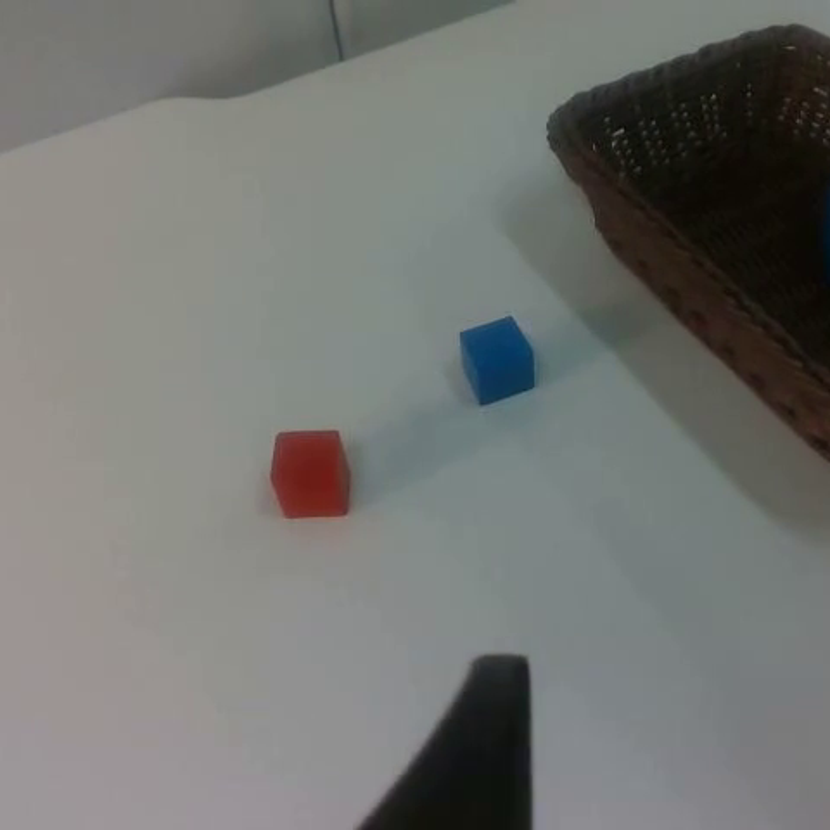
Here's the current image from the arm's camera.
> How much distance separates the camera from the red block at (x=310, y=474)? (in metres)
0.466 m
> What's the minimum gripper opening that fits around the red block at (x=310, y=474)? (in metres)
0.033 m
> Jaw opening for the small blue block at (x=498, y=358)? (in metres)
0.034 m
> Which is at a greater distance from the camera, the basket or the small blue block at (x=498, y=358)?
the basket
